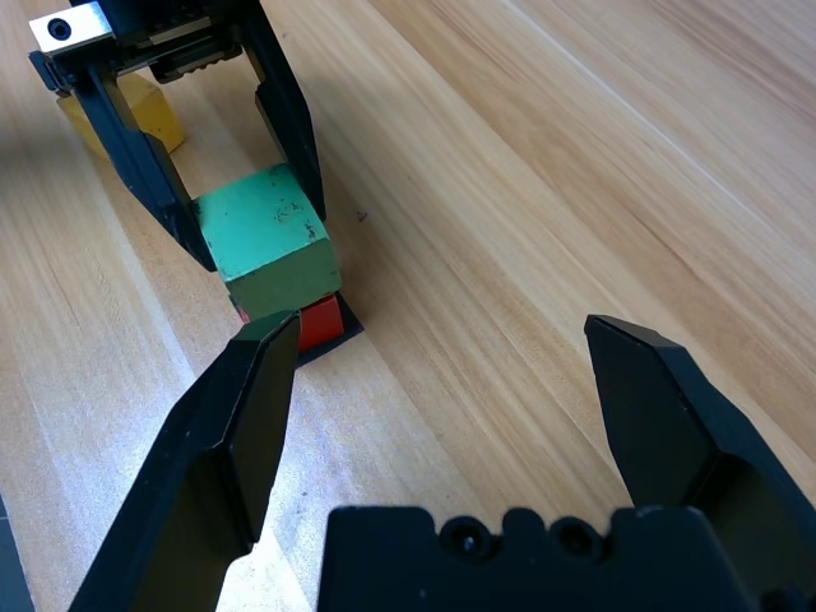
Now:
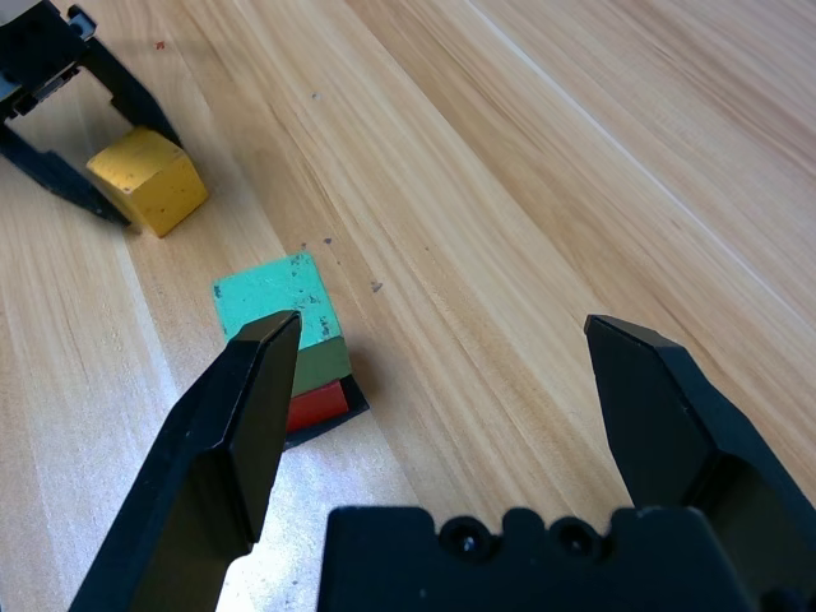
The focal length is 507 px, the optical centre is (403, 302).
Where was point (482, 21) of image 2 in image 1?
out of view
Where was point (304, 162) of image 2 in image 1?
hidden
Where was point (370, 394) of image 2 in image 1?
[364, 317]
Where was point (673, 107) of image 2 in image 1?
[641, 35]
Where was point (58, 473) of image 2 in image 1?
[56, 411]
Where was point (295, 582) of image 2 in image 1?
[304, 493]
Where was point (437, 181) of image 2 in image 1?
[415, 113]
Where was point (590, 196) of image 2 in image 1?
[566, 122]
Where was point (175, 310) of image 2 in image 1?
[161, 249]
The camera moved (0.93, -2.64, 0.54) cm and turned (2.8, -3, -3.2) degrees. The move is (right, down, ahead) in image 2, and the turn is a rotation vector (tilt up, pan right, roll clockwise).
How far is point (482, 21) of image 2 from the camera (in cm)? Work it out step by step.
Match in image 1: out of view, so can't triangulate
Depth by eye ≈ 40.3 cm
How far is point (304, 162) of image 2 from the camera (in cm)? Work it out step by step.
Match in image 1: hidden, so can't triangulate
Depth by eye ≈ 32.9 cm
